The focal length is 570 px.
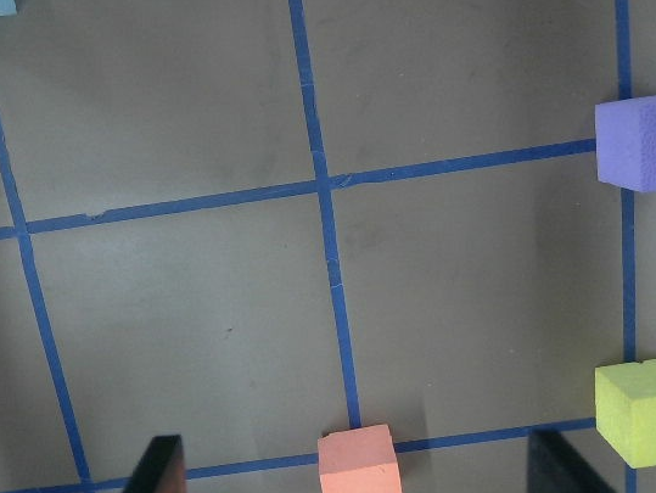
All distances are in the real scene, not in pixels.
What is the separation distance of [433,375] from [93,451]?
1.000 ft

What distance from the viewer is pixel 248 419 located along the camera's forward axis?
19.29 inches

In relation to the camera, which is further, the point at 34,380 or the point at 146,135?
the point at 34,380

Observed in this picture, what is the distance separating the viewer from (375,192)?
1.467ft

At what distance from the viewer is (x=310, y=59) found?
42.2 centimetres

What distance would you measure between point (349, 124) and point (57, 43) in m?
0.227

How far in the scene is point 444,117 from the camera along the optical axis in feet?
1.427

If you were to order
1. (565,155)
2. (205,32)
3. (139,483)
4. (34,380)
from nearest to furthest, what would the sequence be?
(139,483), (205,32), (565,155), (34,380)

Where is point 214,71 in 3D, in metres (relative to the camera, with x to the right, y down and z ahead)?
(-0.085, -0.132, 0.423)

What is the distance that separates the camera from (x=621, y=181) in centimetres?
41.2

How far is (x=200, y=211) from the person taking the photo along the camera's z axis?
1.466 feet

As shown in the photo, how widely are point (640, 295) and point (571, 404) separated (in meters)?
0.110

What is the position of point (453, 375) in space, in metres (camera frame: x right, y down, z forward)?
(0.106, 0.109, 0.485)

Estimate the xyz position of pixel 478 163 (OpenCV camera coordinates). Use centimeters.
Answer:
(11.7, -6.4, 44.4)

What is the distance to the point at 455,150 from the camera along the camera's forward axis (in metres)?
0.441

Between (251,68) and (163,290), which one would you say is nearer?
(251,68)

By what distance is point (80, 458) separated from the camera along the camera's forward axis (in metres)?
0.495

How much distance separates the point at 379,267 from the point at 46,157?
27.6 cm

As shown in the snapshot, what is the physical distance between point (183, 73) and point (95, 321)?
215mm

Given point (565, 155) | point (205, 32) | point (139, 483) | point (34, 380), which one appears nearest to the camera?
point (139, 483)

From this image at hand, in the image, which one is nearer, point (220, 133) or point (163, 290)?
point (220, 133)

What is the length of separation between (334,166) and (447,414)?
0.236 meters

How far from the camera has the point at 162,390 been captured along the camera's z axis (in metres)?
0.482
